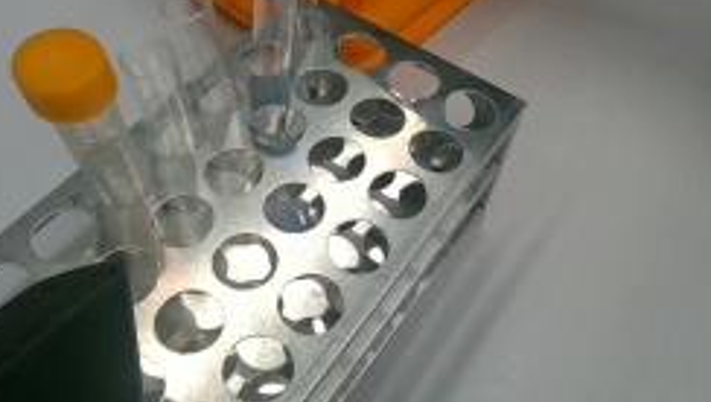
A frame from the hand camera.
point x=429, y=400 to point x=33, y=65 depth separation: 4 inches.
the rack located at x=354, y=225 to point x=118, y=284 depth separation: 4 inches.
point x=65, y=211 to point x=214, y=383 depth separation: 1 inch.
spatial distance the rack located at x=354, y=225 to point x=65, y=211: 3 inches.
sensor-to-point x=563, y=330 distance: 10 inches.
